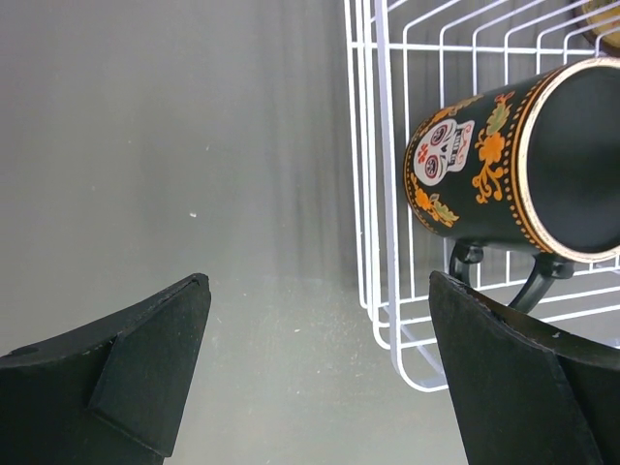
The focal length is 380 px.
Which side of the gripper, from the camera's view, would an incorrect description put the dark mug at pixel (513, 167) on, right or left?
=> left
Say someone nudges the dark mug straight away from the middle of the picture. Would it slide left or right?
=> right
